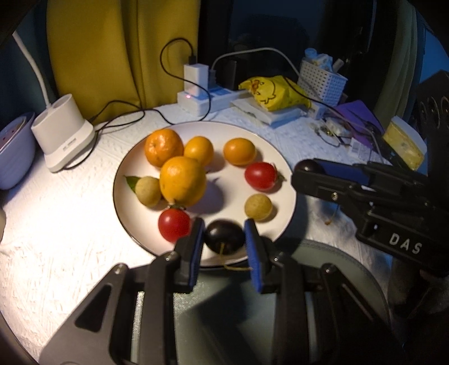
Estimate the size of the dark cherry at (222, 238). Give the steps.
True size ≈ 2.4 cm
Edges: (212, 251), (236, 223)
Apparent size = √((236 - 212)² + (251 - 223)²) = 37 px
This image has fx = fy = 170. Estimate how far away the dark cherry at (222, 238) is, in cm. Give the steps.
Depth = focal length × true size / apparent size = 170 × 2.4 / 37 = 11.0 cm
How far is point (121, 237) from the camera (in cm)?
13.2
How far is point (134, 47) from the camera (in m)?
0.189
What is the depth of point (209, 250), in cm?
12.1
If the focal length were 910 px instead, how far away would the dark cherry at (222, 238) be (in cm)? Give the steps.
Depth = focal length × true size / apparent size = 910 × 2.4 / 37 = 59.0 cm
